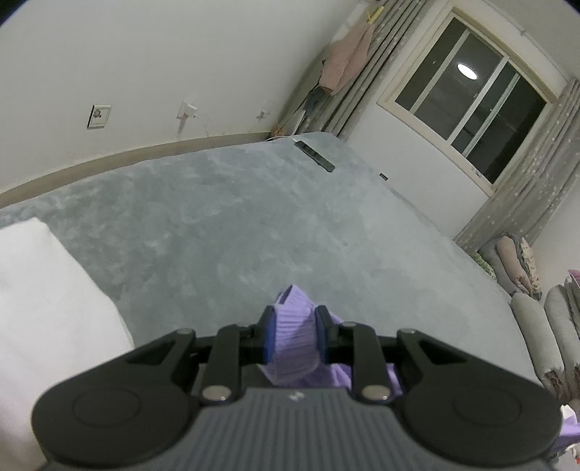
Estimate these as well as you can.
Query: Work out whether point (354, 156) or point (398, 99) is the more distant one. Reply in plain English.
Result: Comparing point (398, 99) and point (354, 156), the more distant object is point (398, 99).
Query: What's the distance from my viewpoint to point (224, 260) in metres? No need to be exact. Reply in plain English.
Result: Point (224, 260) appears at a camera distance of 0.31 metres.
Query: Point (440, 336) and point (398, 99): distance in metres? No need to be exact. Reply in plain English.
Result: As the crow flies, point (440, 336) to point (398, 99) is 2.42 metres.
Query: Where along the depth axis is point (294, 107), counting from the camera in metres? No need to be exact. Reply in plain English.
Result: Point (294, 107) lies at roughly 2.17 metres from the camera.
